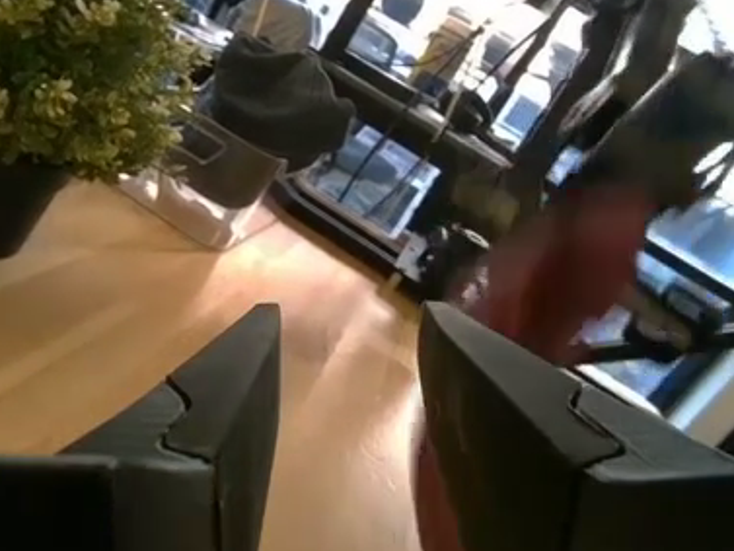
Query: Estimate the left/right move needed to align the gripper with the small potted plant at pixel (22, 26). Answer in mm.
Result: About 131mm left, I think.
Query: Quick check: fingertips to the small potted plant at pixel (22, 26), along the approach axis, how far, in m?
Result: The small potted plant at pixel (22, 26): 0.213m.
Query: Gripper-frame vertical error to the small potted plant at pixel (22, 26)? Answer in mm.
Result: You'd move 40mm up.
